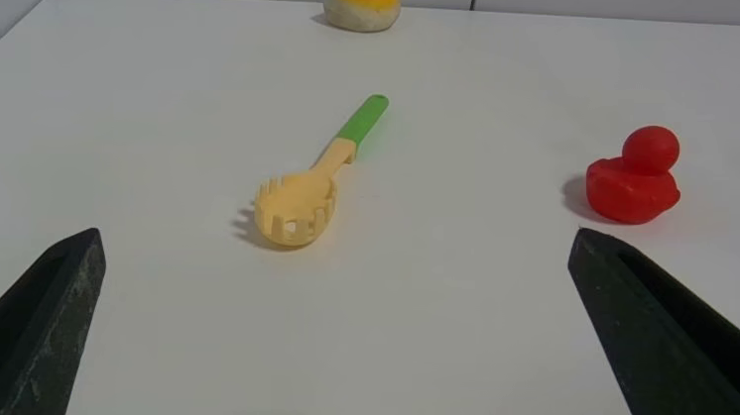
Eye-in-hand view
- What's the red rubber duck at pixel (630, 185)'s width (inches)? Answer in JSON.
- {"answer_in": 1.4}
